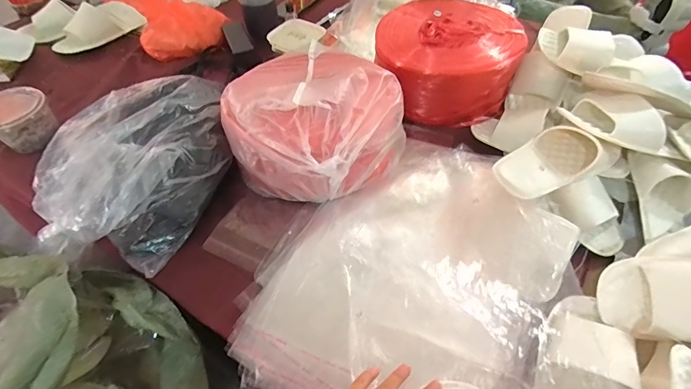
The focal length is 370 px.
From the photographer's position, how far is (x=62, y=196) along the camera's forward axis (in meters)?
0.519

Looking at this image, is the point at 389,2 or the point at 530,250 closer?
the point at 530,250

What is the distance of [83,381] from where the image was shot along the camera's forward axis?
0.563 m

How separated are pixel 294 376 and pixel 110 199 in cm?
35.0

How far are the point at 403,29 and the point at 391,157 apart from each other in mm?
255

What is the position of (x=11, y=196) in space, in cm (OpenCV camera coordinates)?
(-64.2, 0.4, 71.3)

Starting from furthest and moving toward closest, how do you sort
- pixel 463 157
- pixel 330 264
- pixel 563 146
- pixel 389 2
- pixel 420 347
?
pixel 389 2 → pixel 463 157 → pixel 563 146 → pixel 330 264 → pixel 420 347

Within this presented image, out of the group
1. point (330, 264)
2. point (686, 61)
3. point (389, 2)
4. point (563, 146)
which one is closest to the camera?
point (330, 264)

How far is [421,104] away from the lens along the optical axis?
0.718m

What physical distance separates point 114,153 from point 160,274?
0.191 m

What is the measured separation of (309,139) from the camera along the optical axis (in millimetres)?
502

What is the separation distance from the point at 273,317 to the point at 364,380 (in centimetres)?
16.4

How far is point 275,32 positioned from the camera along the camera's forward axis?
0.802 m

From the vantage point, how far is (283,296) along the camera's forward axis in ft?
1.659

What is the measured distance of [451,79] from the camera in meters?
0.673

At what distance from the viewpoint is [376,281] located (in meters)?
0.507

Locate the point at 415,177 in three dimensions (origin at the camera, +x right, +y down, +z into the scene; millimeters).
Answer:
(116, -29, 619)

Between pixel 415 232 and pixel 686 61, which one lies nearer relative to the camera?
pixel 415 232

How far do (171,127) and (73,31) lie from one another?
571mm

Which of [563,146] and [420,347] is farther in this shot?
[563,146]

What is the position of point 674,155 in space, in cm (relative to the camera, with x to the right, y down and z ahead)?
(49.2, -5.8, 55.5)

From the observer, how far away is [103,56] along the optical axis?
34.30 inches

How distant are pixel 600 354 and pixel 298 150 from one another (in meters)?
0.439
